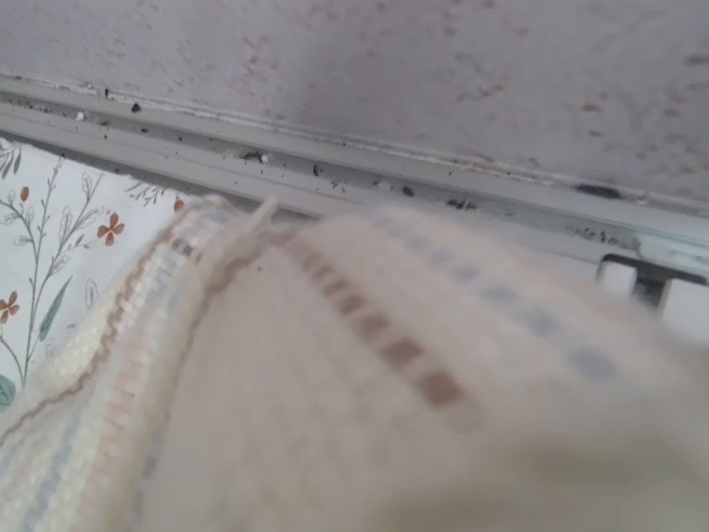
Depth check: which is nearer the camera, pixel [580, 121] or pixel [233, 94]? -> pixel [580, 121]
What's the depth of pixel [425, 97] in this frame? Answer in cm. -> ~23.4 cm
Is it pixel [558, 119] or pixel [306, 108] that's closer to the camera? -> pixel [558, 119]
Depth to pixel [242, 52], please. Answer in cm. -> ~24.7 cm
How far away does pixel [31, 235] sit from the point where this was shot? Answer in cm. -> ~22.8 cm
